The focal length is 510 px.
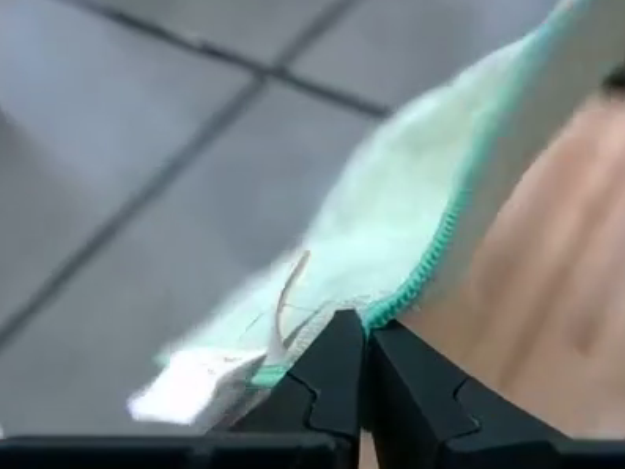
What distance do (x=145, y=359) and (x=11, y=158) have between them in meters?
1.32

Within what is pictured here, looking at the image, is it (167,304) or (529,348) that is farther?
(167,304)

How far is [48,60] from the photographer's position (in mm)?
2693

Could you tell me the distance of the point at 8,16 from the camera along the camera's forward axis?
3098 millimetres

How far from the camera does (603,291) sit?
1.549 feet

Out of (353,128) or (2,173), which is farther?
(2,173)

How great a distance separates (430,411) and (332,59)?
7.433 feet

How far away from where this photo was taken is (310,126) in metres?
1.97

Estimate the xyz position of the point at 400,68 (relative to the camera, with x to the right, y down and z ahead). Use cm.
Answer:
(35.5, -66.7, 205.7)

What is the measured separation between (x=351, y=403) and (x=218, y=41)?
102.74 inches

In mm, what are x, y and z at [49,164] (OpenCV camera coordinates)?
(-1121, -298, 2200)

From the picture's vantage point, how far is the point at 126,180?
6.652ft

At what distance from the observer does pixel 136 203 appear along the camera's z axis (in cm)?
193.9

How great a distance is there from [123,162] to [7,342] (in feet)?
2.62

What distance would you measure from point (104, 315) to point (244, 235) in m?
0.53

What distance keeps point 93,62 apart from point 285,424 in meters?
2.89

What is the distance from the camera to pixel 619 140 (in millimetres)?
567

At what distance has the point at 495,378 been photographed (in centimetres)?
44.9

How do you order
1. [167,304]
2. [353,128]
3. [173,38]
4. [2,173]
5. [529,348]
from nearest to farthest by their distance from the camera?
[529,348]
[167,304]
[353,128]
[2,173]
[173,38]

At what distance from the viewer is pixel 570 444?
0.04 meters

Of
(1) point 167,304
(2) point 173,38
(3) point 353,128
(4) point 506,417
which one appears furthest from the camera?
(2) point 173,38

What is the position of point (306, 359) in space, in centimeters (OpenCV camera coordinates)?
(-0.1, 1.9, 7.9)

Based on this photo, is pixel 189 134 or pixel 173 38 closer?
pixel 189 134
